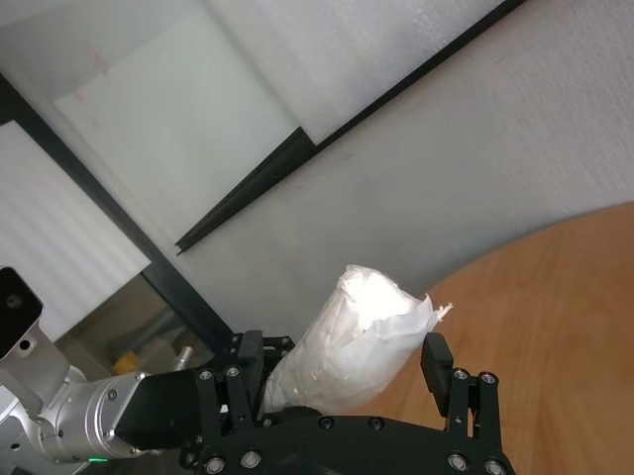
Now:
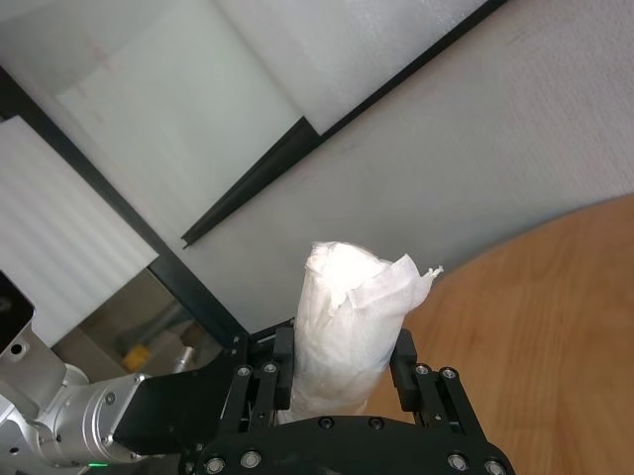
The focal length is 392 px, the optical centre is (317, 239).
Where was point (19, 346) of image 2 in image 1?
[27, 342]
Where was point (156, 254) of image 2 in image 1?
[148, 261]
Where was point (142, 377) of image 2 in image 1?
[142, 375]
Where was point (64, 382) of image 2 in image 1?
[66, 379]
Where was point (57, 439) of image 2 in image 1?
[59, 435]
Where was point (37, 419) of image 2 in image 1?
[40, 414]
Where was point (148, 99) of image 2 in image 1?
[146, 106]
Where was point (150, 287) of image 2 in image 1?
[142, 293]
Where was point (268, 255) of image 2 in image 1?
[263, 262]
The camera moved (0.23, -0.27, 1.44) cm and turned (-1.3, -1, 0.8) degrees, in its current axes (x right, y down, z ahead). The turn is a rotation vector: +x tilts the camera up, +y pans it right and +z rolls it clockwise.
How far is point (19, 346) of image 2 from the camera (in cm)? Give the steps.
Same point in image 1: (27, 342)
Lens distortion: small
Without the rotation = (27, 342) rotated by (1.3, 1, -0.8) degrees = (40, 335)
Shift in x = 40 - 19 = 21 px
Pixels from centre = 40 - 317 = -277 px
Depth = (focal length * move right - pixels from centre * move ahead) / shift = (392 * 0.23 - (-277) * 1.44) / 21 = (90.16 - (-398.88)) / 21 = 489.04 / 21 = 23.3 cm
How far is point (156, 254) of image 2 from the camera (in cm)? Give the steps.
Same point in image 1: (148, 261)
Lens distortion: small
Without the rotation = (148, 261) rotated by (1.3, 1, -0.8) degrees = (156, 254)
Shift in x = 156 - 156 = 0 px, too small to triangulate
Depth ~ 230.8 cm
